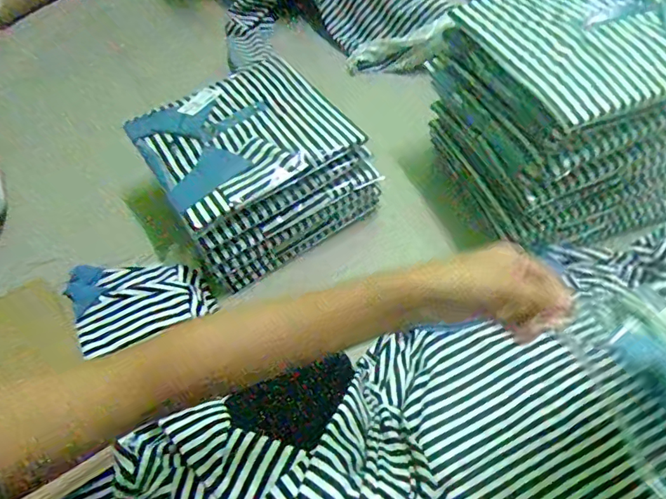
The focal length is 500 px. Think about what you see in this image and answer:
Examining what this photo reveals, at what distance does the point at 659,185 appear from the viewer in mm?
700

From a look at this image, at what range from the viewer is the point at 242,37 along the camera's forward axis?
1.138 meters

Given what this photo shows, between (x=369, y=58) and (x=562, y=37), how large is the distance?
0.470 meters

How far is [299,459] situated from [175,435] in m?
0.126

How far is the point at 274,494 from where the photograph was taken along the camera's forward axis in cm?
46.5

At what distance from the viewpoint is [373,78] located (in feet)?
3.350

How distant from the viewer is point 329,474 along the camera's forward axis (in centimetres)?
49.1

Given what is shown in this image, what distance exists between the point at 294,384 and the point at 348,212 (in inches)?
12.30

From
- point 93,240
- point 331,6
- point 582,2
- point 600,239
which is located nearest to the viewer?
point 582,2

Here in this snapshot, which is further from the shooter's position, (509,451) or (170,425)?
(509,451)

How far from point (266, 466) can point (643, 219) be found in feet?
2.102

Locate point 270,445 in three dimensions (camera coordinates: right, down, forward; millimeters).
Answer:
(-63, 197, 504)

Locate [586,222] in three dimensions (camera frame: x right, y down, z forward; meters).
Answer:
(0.363, -0.039, 0.703)

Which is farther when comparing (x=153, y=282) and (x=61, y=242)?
(x=61, y=242)

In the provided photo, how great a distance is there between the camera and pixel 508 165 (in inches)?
25.48

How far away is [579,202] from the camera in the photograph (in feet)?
2.157

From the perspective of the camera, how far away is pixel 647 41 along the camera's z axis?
58.6 centimetres

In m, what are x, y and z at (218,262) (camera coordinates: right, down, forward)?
(-0.157, 0.018, 0.693)

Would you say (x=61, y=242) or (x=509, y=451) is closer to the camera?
(x=509, y=451)

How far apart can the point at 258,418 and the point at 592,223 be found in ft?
1.747

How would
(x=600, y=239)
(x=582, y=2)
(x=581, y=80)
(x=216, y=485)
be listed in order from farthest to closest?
(x=600, y=239) → (x=582, y=2) → (x=581, y=80) → (x=216, y=485)

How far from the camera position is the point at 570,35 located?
60.4 centimetres

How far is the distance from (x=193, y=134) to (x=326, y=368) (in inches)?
15.35
